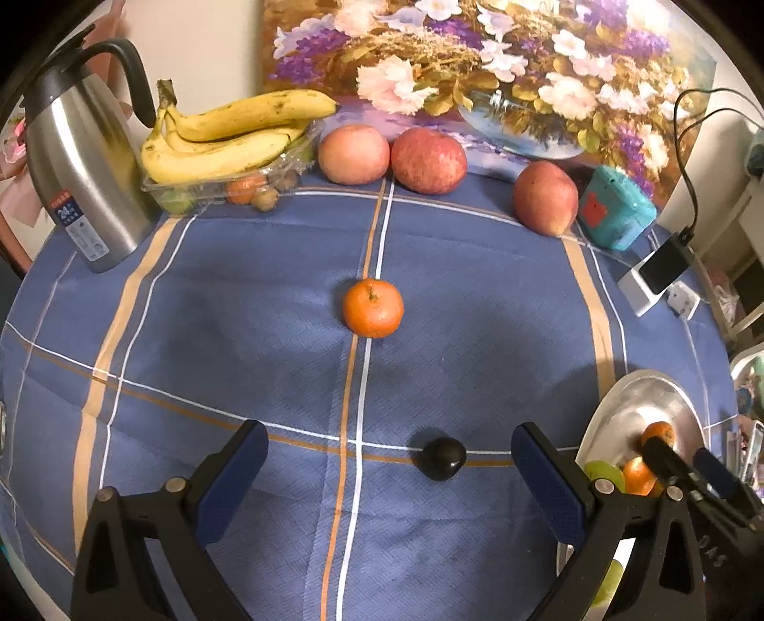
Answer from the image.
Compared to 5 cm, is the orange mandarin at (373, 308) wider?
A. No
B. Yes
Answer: A
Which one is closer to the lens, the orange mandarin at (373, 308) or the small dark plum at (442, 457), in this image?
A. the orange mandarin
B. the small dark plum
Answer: B
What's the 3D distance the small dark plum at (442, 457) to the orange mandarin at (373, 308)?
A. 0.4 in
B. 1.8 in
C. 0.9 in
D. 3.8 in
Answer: D
